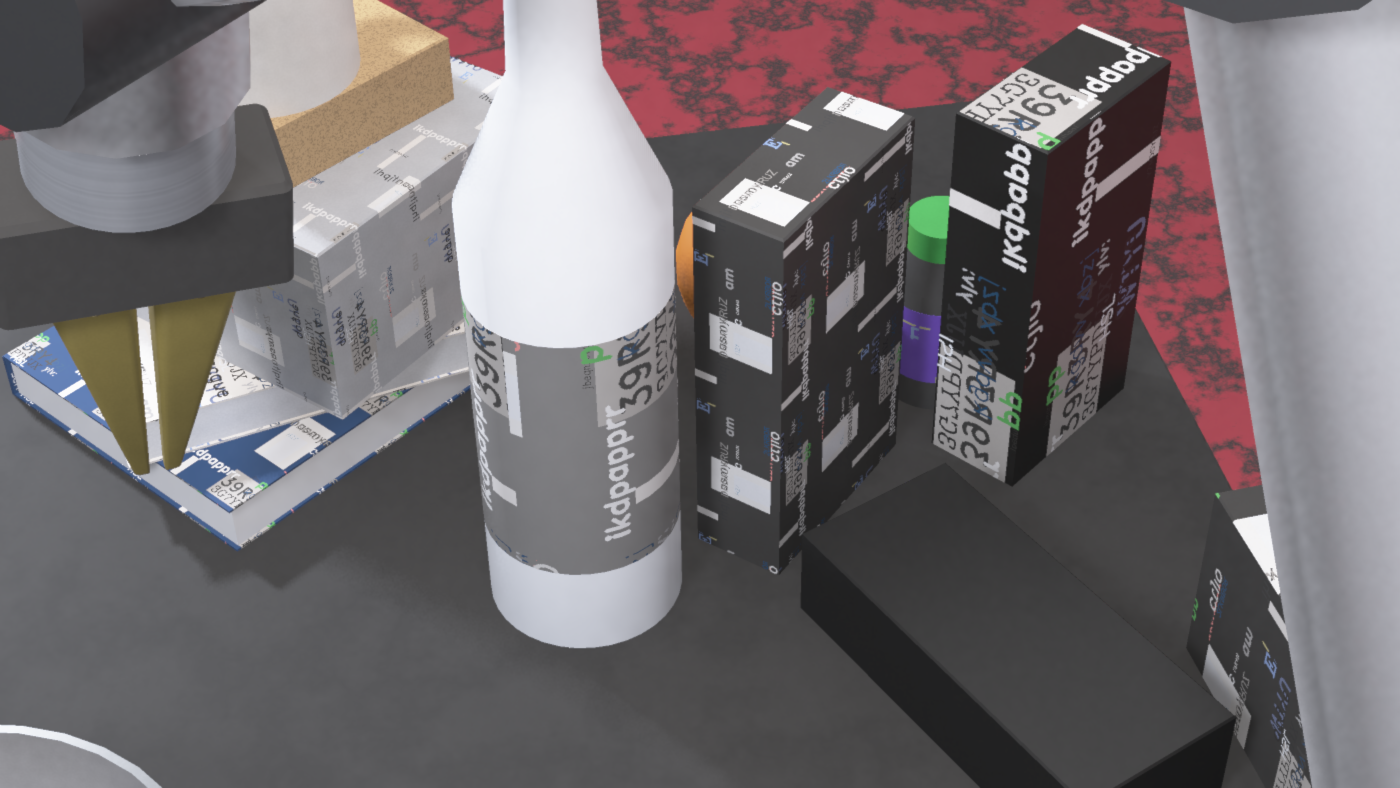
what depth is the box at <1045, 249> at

85.7 cm

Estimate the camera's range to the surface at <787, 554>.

89.4 cm

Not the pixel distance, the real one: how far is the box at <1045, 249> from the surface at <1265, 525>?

13.7 cm

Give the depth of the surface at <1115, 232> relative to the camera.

90.0 cm

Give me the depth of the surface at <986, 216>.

86.1 cm

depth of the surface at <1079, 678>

79.7 cm

